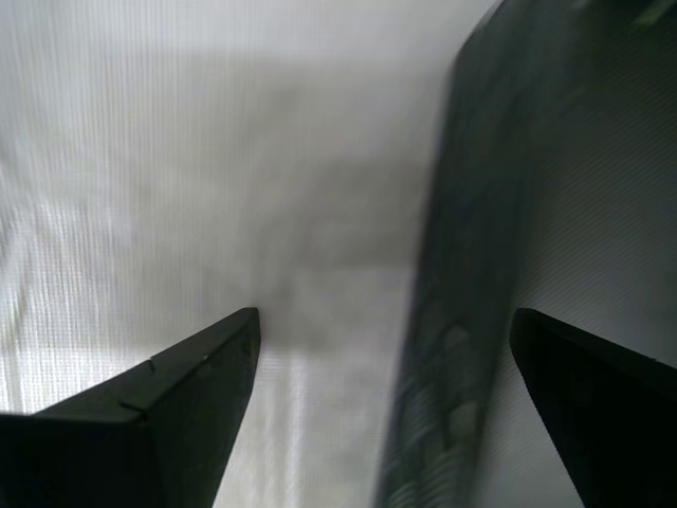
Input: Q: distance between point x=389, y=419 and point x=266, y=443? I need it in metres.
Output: Taking depth into account, point x=389, y=419 and point x=266, y=443 are 0.037m apart.
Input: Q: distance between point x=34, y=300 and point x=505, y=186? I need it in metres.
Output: Taking depth into account, point x=34, y=300 and point x=505, y=186 are 0.127m apart.
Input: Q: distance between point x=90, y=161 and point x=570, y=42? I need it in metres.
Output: Taking depth into account, point x=90, y=161 and point x=570, y=42 are 0.126m apart.
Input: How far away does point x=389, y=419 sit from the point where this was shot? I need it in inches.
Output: Point x=389, y=419 lies at roughly 4.9in from the camera.
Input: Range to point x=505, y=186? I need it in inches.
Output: From where the picture was taken, point x=505, y=186 is about 4.5in away.
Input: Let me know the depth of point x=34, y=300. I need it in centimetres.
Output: Point x=34, y=300 lies at roughly 10.4cm from the camera.
